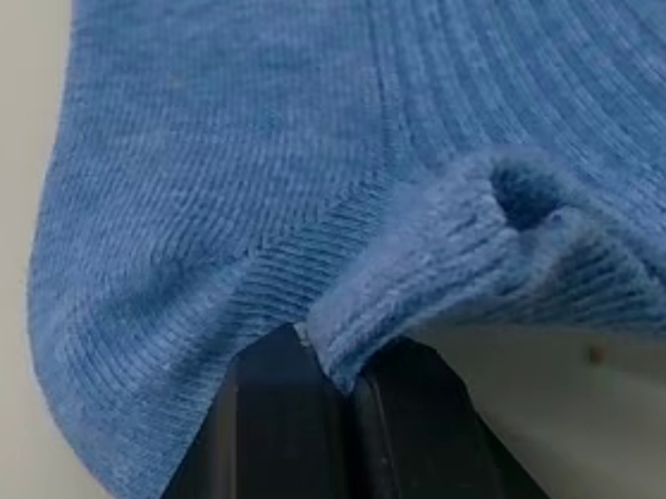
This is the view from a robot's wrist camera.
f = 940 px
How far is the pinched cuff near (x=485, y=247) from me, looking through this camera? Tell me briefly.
The pinched cuff near (x=485, y=247) has a depth from the camera of 8 centimeters.
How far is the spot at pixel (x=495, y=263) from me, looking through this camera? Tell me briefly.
The spot at pixel (x=495, y=263) has a depth from the camera of 8 centimeters.
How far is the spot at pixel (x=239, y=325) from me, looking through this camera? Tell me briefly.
The spot at pixel (x=239, y=325) has a depth from the camera of 10 centimeters.
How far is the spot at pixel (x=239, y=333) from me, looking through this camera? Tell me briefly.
The spot at pixel (x=239, y=333) has a depth from the camera of 10 centimeters.
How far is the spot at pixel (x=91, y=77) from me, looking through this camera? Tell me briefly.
The spot at pixel (x=91, y=77) has a depth from the camera of 12 centimeters.
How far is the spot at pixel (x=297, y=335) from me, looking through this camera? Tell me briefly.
The spot at pixel (x=297, y=335) has a depth from the camera of 9 centimeters.
